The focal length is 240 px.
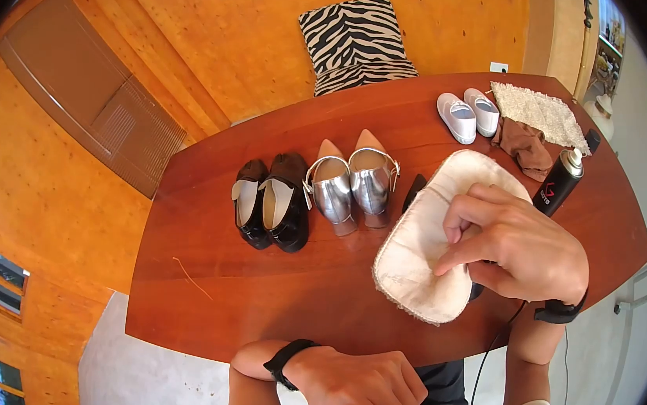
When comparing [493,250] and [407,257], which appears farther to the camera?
[407,257]

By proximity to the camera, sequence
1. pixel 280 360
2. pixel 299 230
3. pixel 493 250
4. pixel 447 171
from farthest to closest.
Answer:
1. pixel 299 230
2. pixel 447 171
3. pixel 280 360
4. pixel 493 250

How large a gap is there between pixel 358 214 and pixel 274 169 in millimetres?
232

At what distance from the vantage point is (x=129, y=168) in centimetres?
142.2

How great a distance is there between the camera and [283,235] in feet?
1.477

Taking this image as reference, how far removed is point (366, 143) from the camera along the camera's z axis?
51.9cm

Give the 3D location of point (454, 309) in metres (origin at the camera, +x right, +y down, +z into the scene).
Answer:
(0.141, 0.110, 0.210)

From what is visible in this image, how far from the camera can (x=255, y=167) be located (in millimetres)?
591

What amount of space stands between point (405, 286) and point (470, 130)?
40.4cm

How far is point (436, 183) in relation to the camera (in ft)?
0.787

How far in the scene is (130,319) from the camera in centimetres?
51.3

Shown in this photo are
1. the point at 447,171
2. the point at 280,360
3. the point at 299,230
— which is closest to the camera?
the point at 280,360

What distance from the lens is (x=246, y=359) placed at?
28.1cm

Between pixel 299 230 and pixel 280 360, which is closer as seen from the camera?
pixel 280 360

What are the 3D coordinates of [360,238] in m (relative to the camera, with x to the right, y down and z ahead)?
(0.069, 0.067, 0.450)

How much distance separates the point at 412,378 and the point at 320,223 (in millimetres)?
375

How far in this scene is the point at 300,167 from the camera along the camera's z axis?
0.544 meters

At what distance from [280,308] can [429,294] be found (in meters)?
0.299

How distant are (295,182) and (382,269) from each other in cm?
28.6

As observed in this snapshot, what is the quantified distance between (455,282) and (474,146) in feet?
1.335

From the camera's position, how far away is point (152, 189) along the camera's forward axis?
1679 mm

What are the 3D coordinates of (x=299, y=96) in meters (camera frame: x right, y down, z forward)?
(-0.205, -0.943, 1.993)
